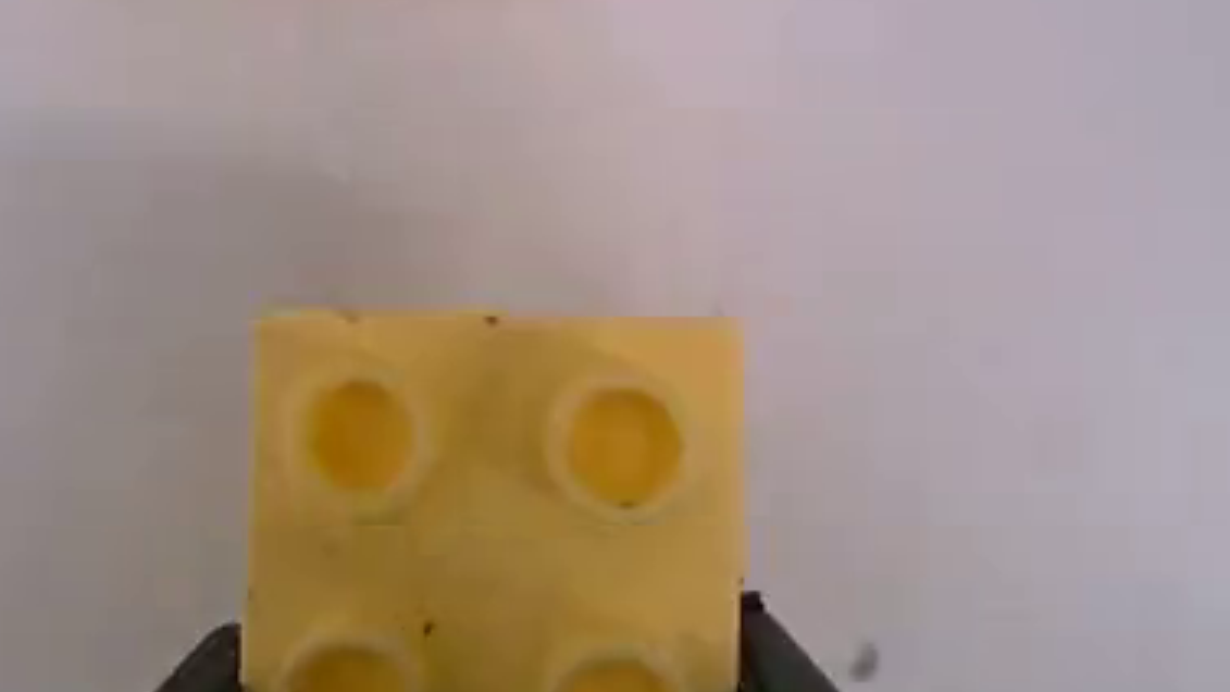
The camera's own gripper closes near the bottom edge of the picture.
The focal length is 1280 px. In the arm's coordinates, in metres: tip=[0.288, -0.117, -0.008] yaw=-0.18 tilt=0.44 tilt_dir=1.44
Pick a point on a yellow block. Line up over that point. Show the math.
Yellow block: pixel (491, 641)
Going straight down, the gripper lands at: (491, 687)
Error right in the image ~ 0.000 m
Error up in the image ~ 0.008 m
Image right, in the arm's axes = (cos(yaw), sin(yaw)) = (cos(-0.18), sin(-0.18)) = (0.984, -0.179)
Image up, in the arm's axes = (-sin(yaw), cos(yaw)) = (0.179, 0.984)
Move = error right * image right + error up * image up = 0.000 * (0.984, -0.179) + 0.008 * (0.179, 0.984) = (0.001, 0.008) m
New position = tip + move = (0.288, -0.117) + (0.001, 0.008) = (0.289, -0.109) m
Length of the move = sqrt(0.001**2 + 0.008**2) = 0.008 m
Lined up already (within 0.02 m)? 0.008 < 0.02, so yes
